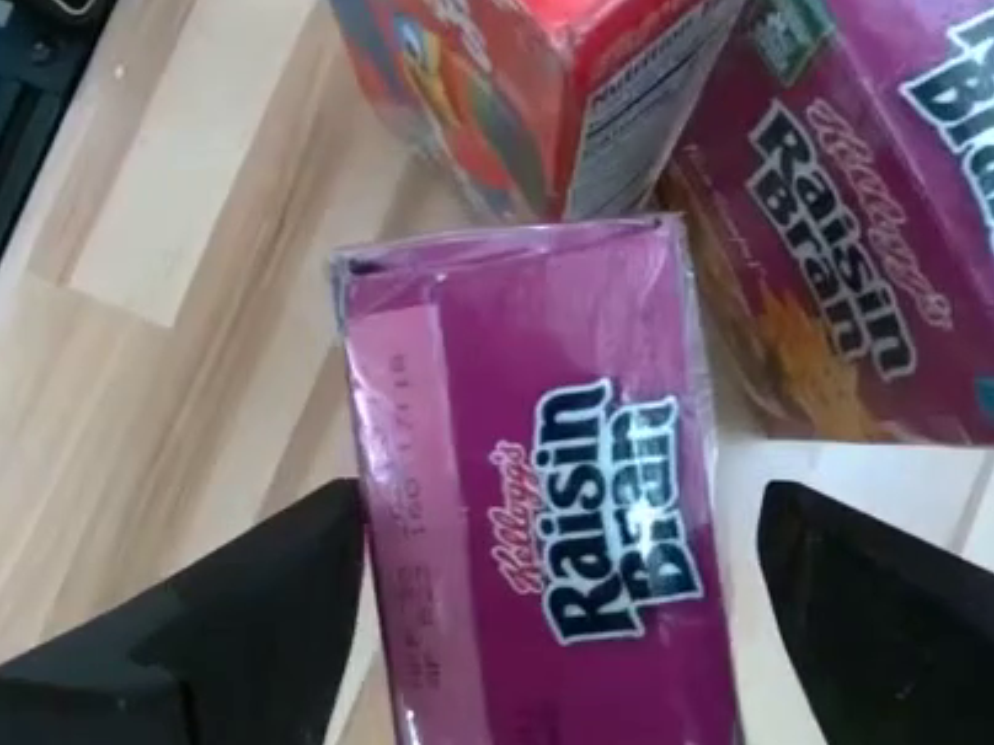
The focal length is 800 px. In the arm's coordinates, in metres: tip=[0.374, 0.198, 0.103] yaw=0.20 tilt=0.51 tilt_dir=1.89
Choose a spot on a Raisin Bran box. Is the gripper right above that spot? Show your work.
Raisin Bran box: pixel (522, 328)
Spot straight below the gripper: (562, 514)
Gap right in the picture ≈ -0.006 m
Gap up in the picture ≈ 0.023 m
Picture right, in the arm's axes = (cos(yaw), sin(yaw)) = (cos(0.20), sin(0.20)) = (0.980, 0.199)
Picture up, in the arm's axes = (-sin(yaw), cos(yaw)) = (-0.199, 0.980)
Move = gap right * picture right + gap up * picture up = -0.006 * (0.980, 0.199) + 0.023 * (-0.199, 0.980) = (-0.010, 0.021) m
New position = tip + move = (0.374, 0.198) + (-0.010, 0.021) = (0.364, 0.219) m
Distance to move = sqrt((-0.010)^2 + 0.021^2) = 0.023 m
Lined up (within 0.02 m)? 0.023 >= 0.02, so no
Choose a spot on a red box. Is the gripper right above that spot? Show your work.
Red box: pixel (535, 40)
Spot straight below the gripper: (562, 514)
Gap right in the picture ≈ -0.004 m
Gap up in the picture ≈ 0.057 m
Picture right, in the arm's axes = (cos(yaw), sin(yaw)) = (cos(0.20), sin(0.20)) = (0.980, 0.199)
Picture up, in the arm's axes = (-sin(yaw), cos(yaw)) = (-0.199, 0.980)
Move = gap right * picture right + gap up * picture up = -0.004 * (0.980, 0.199) + 0.057 * (-0.199, 0.980) = (-0.015, 0.055) m
New position = tip + move = (0.374, 0.198) + (-0.015, 0.055) = (0.359, 0.253) m
Distance to move = sqrt((-0.015)^2 + 0.055^2) = 0.057 m
Lined up (within 0.02 m)? 0.057 >= 0.02, so no
